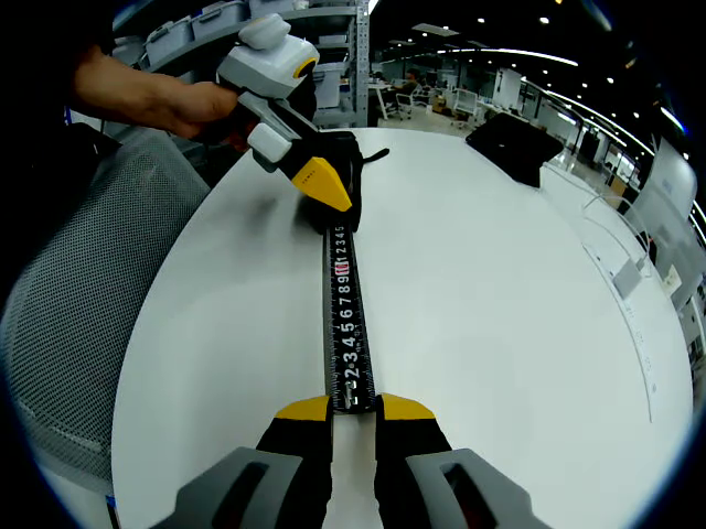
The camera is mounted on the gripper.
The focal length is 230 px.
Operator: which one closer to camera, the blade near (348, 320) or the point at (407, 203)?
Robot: The blade near (348, 320)
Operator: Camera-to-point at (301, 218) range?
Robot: Roughly 23.7 cm
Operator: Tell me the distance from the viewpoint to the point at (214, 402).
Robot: Roughly 11.8 cm
